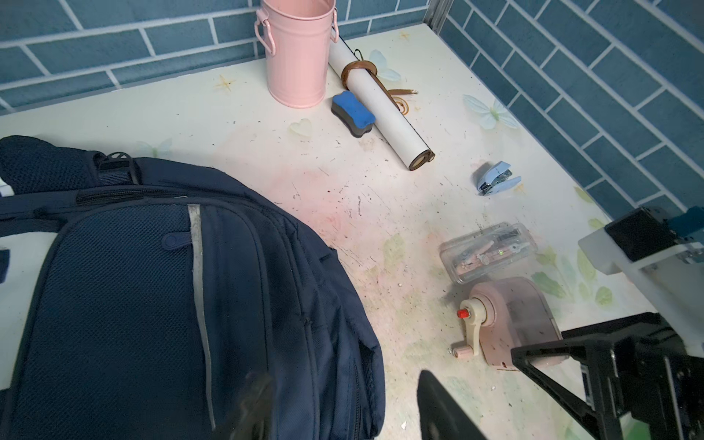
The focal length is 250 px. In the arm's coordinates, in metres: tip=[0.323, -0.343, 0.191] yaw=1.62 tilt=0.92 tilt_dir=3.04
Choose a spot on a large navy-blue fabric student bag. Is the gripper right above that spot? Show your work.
Large navy-blue fabric student bag: at (133, 304)
Where the gripper would land: (313, 372)
Offset right in the picture ≈ -0.142 m
Offset up in the picture ≈ 0.046 m
Picture right, in the arm's axes = (cos(yaw), sin(yaw)) = (cos(1.62), sin(1.62)) = (-0.049, 0.999)
Picture up, in the arm's axes = (-sin(yaw), cos(yaw)) = (-0.999, -0.049)
Move = offset right × picture right + offset up × picture up = -0.142 × (-0.049, 0.999) + 0.046 × (-0.999, -0.049) = (-0.039, -0.144) m
New position = tip + move = (0.323, -0.343) + (-0.039, -0.144) = (0.284, -0.487) m
Distance to move = √((-0.039)² + (-0.144)²) = 0.149 m
Lined up (within 0.02 m)? 0.149 ≥ 0.02, so no
